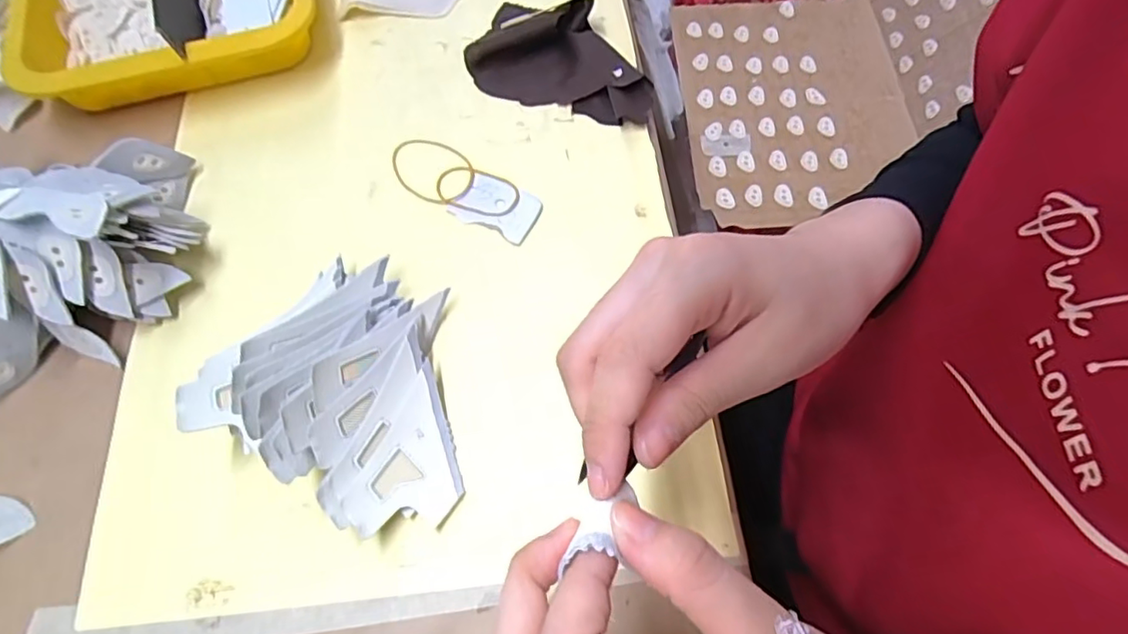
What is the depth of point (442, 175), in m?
0.393
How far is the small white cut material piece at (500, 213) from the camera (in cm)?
38.0
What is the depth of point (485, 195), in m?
0.383
